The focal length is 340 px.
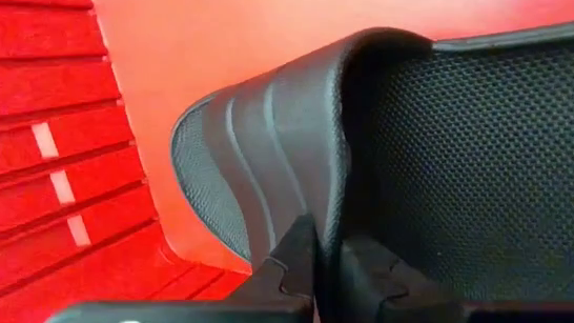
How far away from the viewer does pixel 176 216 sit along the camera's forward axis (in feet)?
0.856

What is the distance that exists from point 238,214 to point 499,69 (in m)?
0.119

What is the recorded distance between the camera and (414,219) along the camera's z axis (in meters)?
0.118

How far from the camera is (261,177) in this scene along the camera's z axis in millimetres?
124

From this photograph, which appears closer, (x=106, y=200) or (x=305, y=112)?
(x=305, y=112)

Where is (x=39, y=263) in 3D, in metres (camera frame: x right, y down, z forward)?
(-0.142, 0.058, 0.191)

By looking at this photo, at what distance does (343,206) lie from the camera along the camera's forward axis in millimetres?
87

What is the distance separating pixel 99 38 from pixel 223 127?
6.44 inches

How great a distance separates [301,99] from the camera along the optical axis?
0.092 metres

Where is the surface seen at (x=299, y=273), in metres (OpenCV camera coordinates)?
(0.002, 0.022, 0.066)

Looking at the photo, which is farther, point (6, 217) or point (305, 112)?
point (6, 217)

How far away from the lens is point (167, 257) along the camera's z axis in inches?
10.04

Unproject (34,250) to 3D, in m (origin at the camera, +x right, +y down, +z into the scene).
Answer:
(-0.144, 0.051, 0.190)

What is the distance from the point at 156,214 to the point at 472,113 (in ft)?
0.759

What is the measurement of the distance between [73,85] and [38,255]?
10.7 cm

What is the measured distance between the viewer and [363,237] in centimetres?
8.5

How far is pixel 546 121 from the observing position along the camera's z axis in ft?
0.308

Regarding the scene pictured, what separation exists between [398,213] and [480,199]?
0.087 ft

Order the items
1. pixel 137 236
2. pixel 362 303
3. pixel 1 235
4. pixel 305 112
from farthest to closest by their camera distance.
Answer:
1. pixel 137 236
2. pixel 1 235
3. pixel 305 112
4. pixel 362 303

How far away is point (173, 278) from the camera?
0.237 metres

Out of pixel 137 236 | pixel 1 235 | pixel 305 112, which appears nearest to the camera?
pixel 305 112

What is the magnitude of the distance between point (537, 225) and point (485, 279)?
0.024 meters

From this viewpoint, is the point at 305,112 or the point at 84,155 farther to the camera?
the point at 84,155
